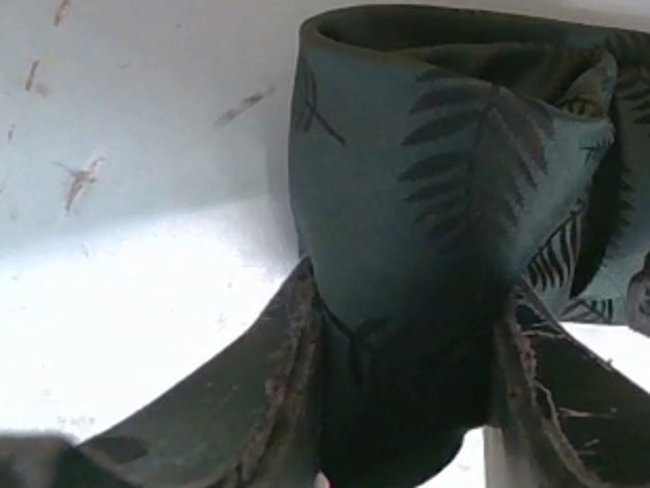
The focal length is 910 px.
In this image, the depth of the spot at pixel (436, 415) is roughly 122 millimetres.
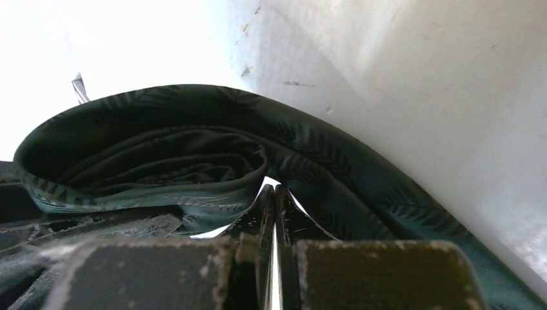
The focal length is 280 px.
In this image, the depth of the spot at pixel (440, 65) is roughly 76 millimetres.
